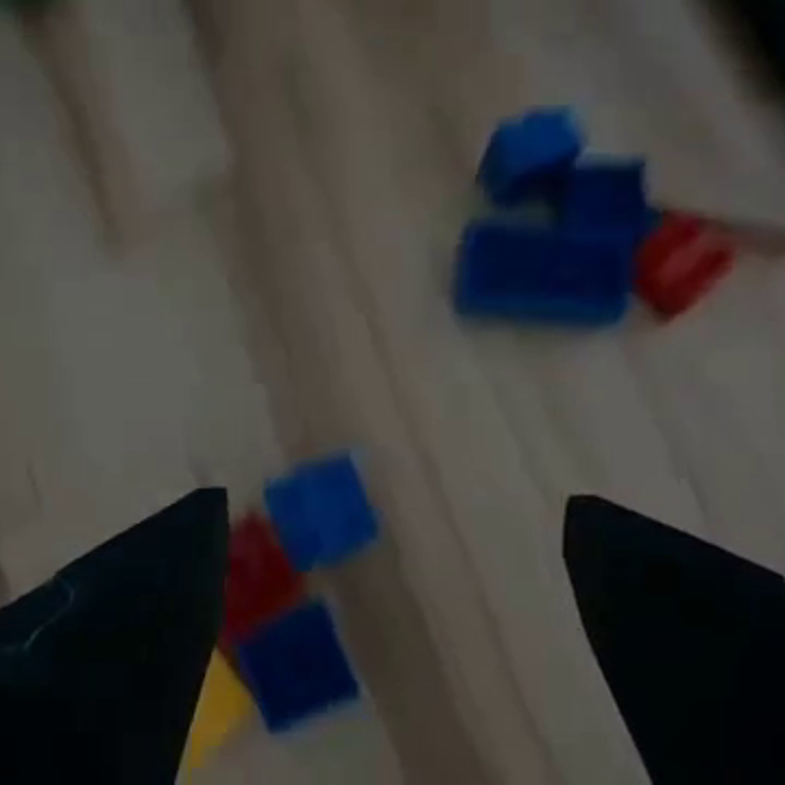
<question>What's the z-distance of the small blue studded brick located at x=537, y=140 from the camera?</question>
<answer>I'd say 28 cm.</answer>
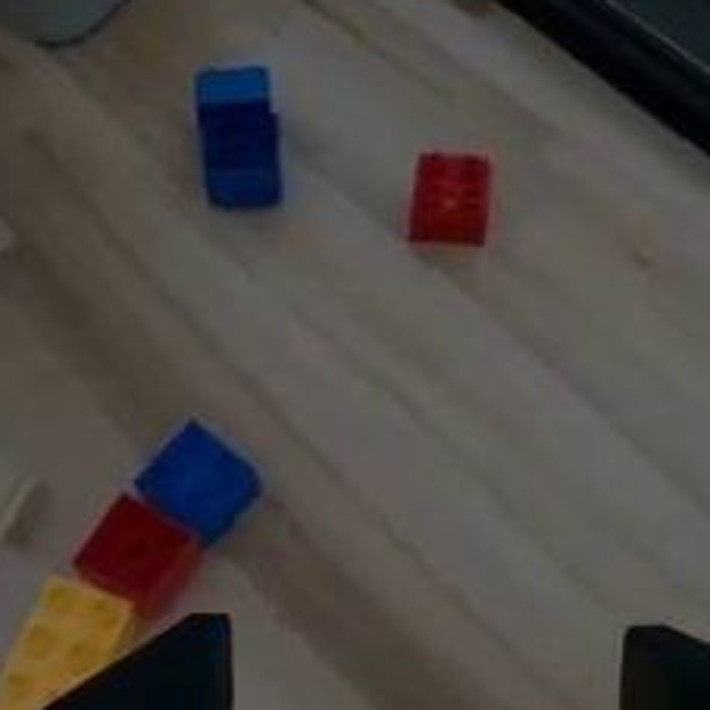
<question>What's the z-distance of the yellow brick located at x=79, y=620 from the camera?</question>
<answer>I'd say 35 cm.</answer>
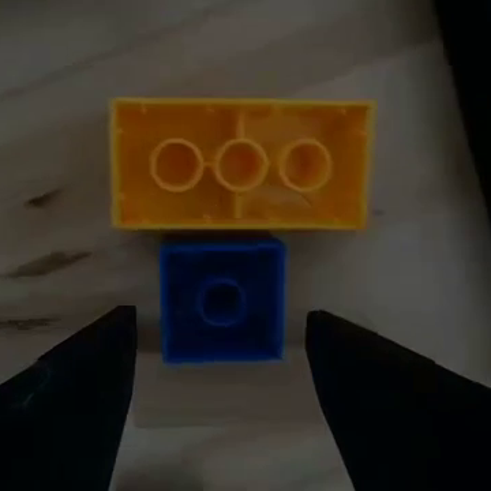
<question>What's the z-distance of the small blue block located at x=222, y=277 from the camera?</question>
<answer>I'd say 12 cm.</answer>
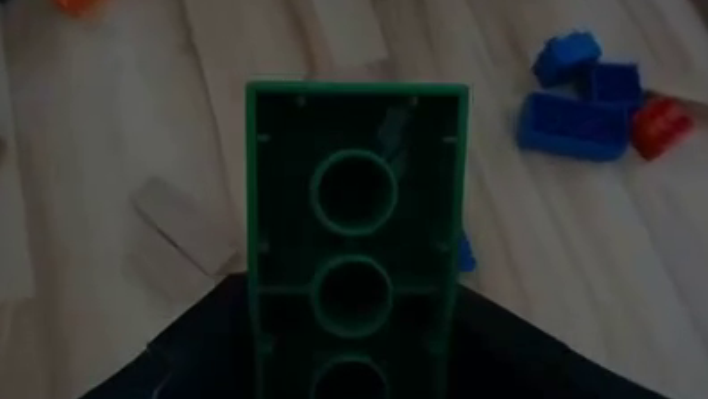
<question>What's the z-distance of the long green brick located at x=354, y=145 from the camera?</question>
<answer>I'd say 9 cm.</answer>
